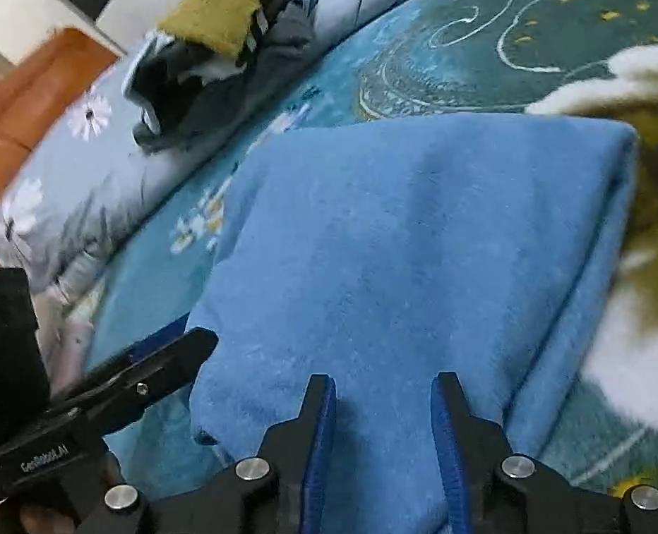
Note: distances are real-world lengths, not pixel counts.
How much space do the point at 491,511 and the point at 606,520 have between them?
0.02 m

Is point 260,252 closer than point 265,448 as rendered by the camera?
No

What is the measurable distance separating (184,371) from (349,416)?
0.288 ft

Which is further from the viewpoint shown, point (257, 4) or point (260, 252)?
point (257, 4)

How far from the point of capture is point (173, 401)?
279 millimetres

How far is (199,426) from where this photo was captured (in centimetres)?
14.7

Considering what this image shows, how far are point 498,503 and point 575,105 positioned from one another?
16.3cm

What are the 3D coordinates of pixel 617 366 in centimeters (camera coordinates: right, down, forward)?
(7.7, 2.7, 9.6)

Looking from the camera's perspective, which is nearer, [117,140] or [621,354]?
[621,354]

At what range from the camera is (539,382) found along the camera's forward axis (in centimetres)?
10.3

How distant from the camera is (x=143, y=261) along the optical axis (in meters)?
0.56

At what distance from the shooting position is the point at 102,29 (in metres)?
1.65

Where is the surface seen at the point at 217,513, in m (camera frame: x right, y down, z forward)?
(-0.021, 0.043, 0.066)

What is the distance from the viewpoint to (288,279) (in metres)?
0.16

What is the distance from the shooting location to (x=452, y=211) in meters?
0.13

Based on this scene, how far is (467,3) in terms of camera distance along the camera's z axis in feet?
0.95

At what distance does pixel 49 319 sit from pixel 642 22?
0.66 m

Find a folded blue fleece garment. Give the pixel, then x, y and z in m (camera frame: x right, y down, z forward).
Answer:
(417, 243), at (0.028, -0.007, 0.134)
